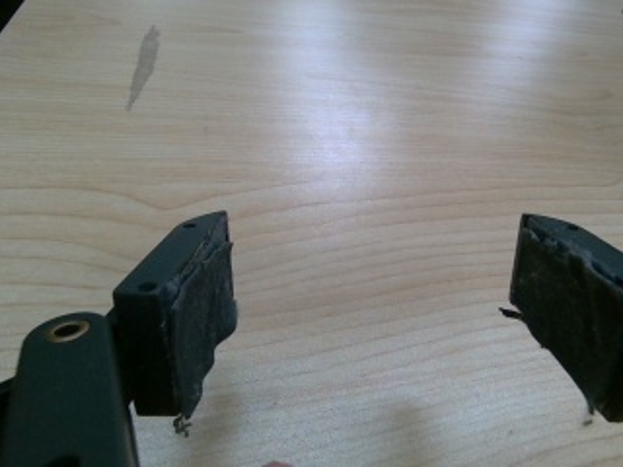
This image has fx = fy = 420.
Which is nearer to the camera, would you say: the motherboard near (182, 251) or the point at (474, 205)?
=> I'd need a view that shows the motherboard, and this one doesn't.
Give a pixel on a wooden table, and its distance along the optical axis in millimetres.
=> (357, 125), 215 millimeters
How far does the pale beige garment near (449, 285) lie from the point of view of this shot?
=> This image doesn't seem to have a pale beige garment in it.
